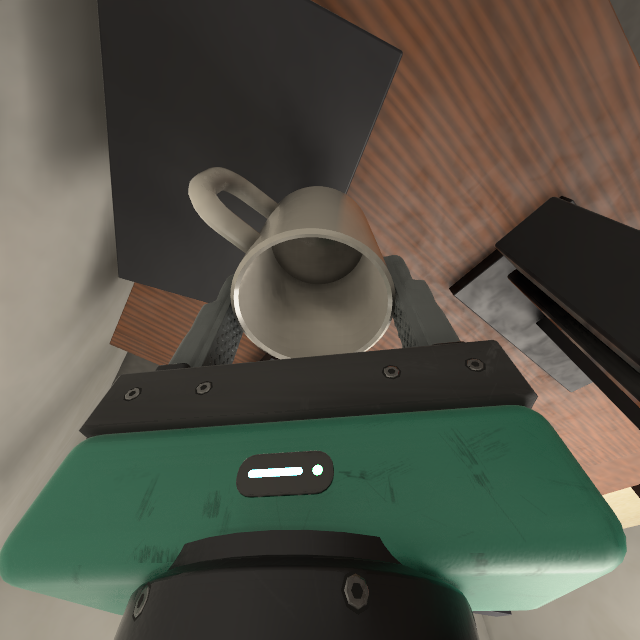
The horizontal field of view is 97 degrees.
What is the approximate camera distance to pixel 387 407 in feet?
0.210

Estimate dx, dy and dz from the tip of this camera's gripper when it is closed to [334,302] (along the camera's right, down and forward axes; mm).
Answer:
(13, 11, 28)

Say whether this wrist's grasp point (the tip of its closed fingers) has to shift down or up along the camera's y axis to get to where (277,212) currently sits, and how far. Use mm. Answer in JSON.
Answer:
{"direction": "up", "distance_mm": 33}

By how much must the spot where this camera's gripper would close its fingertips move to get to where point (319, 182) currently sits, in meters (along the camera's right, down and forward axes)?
(0.003, -0.086, 0.059)

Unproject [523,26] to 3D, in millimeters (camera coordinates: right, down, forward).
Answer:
(199, -287, 274)

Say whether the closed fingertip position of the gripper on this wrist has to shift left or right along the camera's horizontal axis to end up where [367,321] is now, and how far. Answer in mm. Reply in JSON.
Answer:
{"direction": "right", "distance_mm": 29}

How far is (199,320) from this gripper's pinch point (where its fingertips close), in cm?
6.7

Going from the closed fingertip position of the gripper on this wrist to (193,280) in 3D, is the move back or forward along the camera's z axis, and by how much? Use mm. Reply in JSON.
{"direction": "forward", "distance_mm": 114}

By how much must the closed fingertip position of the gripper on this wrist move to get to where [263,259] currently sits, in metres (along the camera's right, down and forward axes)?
(-0.032, -0.014, 0.011)

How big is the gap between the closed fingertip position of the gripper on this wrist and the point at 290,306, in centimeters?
2.9

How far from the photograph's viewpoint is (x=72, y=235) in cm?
39.8

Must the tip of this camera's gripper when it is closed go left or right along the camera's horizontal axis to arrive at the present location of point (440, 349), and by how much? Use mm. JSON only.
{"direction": "right", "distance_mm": 36}

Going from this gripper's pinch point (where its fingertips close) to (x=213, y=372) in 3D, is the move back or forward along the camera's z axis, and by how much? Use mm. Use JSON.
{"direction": "back", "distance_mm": 83}

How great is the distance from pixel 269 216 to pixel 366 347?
0.094m

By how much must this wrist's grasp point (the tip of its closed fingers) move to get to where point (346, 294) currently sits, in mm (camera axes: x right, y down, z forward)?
(21, 6, 27)

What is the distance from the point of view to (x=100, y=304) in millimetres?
682

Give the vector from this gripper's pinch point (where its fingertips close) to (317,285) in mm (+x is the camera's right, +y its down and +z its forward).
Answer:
(1, -3, 49)

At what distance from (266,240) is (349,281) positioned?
98mm

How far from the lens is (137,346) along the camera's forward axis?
537 mm

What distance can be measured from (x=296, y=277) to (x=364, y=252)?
0.104 m
